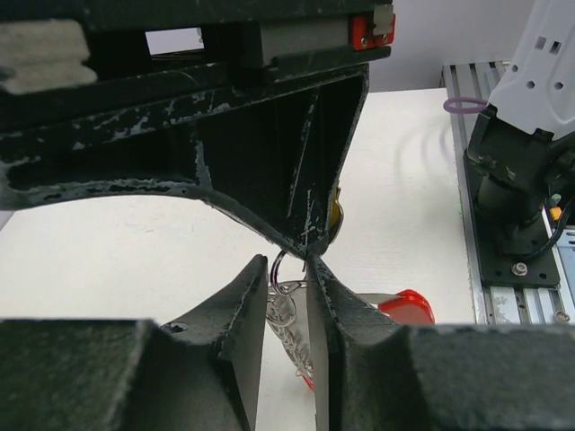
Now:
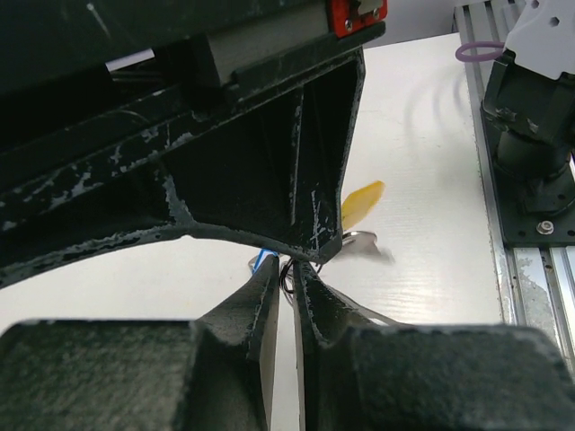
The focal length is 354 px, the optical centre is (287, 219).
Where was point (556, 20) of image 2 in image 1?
[532, 83]
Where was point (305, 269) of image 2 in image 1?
moved
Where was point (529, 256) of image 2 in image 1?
[504, 295]
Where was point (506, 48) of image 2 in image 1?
[489, 103]
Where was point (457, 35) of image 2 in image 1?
[445, 90]
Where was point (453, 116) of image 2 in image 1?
[438, 161]
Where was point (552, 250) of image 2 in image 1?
[525, 290]
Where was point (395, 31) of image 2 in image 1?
[389, 82]
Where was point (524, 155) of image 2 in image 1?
[502, 200]
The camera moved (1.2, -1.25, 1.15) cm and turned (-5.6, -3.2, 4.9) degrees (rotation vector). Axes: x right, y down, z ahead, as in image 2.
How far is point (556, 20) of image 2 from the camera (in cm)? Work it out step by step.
Same point in image 1: (532, 83)
Lens distortion: small
With the camera's turn undone = (532, 83) rotated by (5.6, 3.2, -4.9) degrees = (560, 11)
Parallax in y = 11 − 20 = -9 px, too small to triangulate
Depth ≈ 22.8 cm
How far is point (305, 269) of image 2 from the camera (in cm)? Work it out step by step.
Same point in image 1: it moved, so can't triangulate
Depth ≈ 12.4 cm
